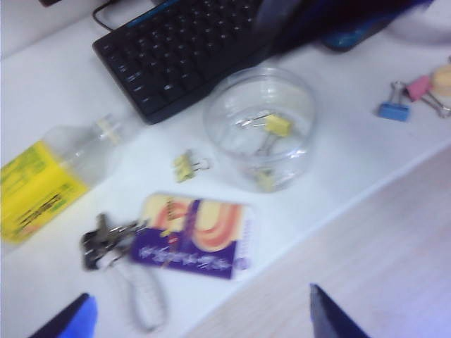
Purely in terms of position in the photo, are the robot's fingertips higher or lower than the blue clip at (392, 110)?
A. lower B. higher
A
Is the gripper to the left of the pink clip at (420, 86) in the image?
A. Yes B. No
A
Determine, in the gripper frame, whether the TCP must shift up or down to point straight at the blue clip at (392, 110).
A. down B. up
A
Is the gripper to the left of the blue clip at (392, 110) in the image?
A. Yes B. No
A
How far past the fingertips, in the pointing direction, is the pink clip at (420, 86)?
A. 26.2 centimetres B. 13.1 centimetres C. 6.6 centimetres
A
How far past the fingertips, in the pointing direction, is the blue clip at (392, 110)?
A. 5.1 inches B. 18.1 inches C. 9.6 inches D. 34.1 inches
C
